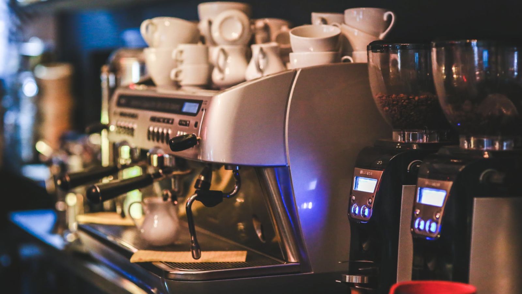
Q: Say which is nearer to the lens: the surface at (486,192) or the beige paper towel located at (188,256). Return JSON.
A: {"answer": "surface at (486,192)"}
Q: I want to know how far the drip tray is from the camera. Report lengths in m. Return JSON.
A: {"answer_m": 2.11}
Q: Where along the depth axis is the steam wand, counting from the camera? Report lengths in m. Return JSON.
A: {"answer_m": 2.15}
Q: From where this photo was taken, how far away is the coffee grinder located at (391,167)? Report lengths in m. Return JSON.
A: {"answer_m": 1.96}
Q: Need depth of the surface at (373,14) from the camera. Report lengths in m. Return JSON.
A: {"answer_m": 2.20}
